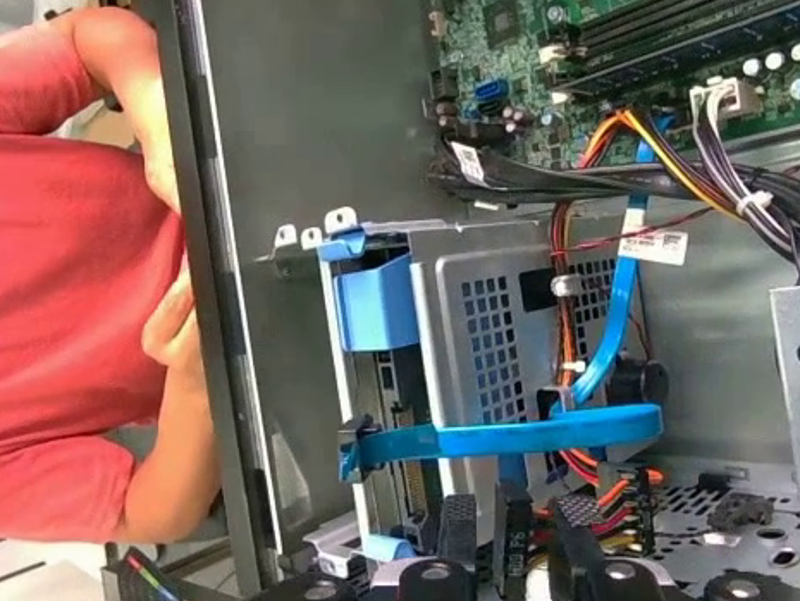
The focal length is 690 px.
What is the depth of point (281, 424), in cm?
27.0
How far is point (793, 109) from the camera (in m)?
0.260
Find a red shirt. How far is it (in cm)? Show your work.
Pixel: (28, 274)
Edges: (53, 31), (53, 538)
Size in the image = 538 − 31 = 507 px
Actual size ≈ 52.0 cm
Distance = focal length × actual size ÷ size in the image = 690 × 52.0 ÷ 507 = 70.8 cm
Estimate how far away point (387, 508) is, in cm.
23.4
